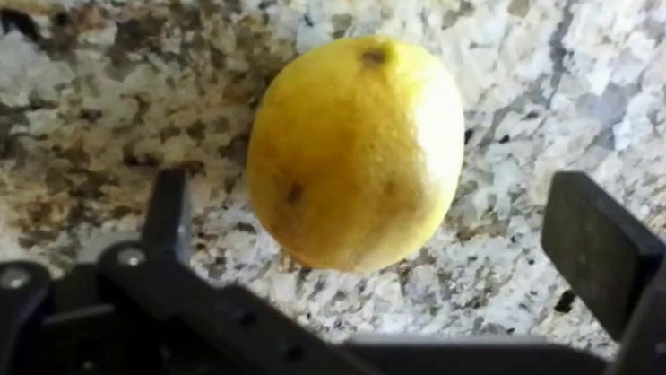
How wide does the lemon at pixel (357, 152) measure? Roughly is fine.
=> about 57 millimetres
